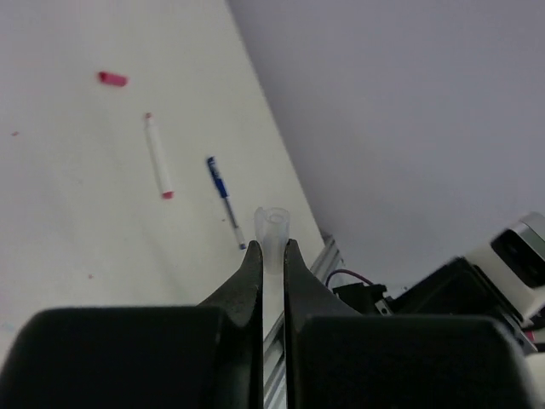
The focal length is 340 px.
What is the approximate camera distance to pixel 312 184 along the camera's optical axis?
0.86m

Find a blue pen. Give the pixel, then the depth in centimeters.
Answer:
(226, 200), 51.5 centimeters

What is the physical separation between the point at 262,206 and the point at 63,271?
0.37 meters

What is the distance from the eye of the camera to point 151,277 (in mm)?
357

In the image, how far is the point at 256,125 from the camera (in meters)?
0.69

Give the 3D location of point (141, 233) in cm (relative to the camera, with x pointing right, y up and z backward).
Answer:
(-14.8, -2.9, -36.4)

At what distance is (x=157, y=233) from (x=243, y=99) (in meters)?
0.39

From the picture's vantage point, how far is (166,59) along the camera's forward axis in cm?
49.3

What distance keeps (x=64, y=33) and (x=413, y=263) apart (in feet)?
2.61

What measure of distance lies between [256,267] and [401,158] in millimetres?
721

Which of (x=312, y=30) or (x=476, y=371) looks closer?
(x=476, y=371)

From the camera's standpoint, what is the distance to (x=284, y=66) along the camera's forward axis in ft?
2.62

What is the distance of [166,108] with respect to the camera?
18.10 inches

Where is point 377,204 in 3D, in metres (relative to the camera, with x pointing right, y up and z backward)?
(0.242, 0.005, -0.808)

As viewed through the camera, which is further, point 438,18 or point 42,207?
point 438,18

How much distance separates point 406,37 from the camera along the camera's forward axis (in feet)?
2.26

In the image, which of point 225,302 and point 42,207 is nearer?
point 225,302

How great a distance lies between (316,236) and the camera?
79.4cm

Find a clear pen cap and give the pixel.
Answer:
(272, 223)
